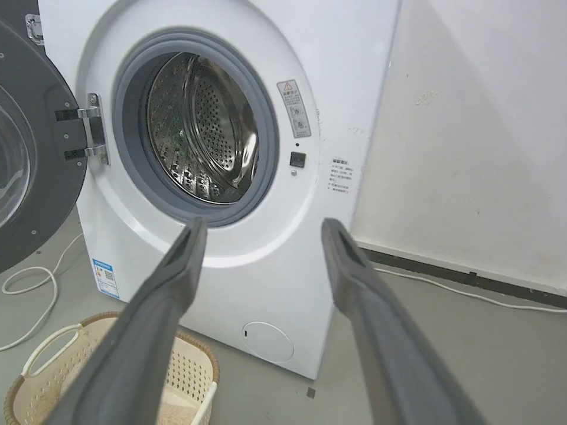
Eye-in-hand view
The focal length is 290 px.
The distance from the camera to the spot at 284,342 is 590 millimetres.
The estimated depth of the spot at 416,156 from the camera is 883 millimetres.
Seen from the camera, the spot at 404,150 lies at a depth of 888 millimetres.
